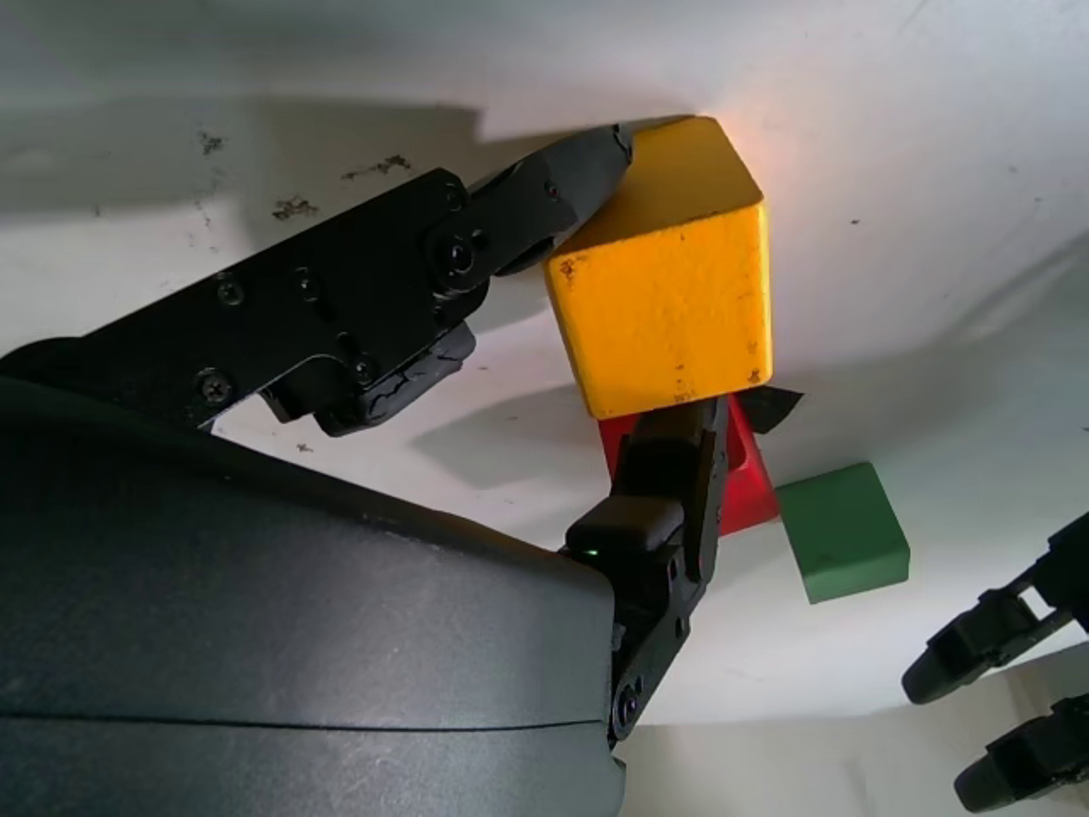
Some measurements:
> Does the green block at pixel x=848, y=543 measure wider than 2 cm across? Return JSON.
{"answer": true}
